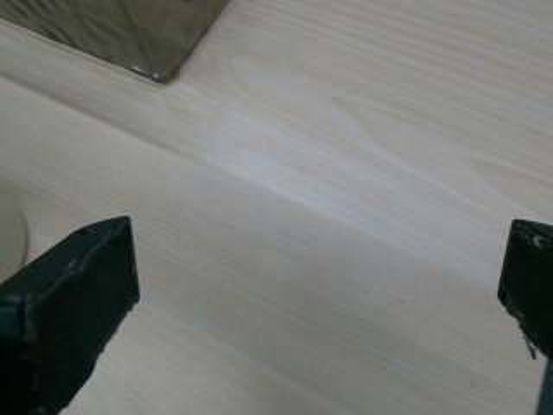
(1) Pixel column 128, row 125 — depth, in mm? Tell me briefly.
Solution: Looks like 216 mm.
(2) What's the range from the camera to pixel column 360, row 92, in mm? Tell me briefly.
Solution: Close to 223 mm.
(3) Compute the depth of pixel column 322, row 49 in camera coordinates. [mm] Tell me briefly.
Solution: Estimated at 235 mm.
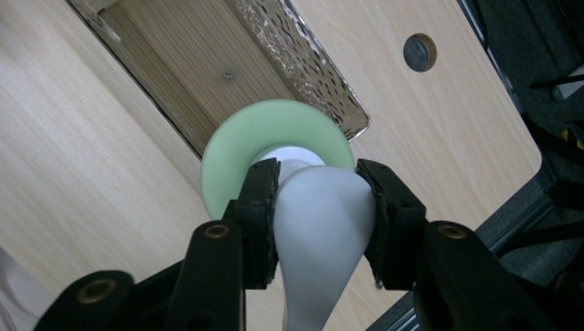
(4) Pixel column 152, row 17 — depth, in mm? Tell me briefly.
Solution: Looks like 319 mm.
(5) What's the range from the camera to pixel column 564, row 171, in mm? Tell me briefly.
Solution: Close to 1247 mm.
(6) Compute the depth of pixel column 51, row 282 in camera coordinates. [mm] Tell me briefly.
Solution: Estimated at 316 mm.
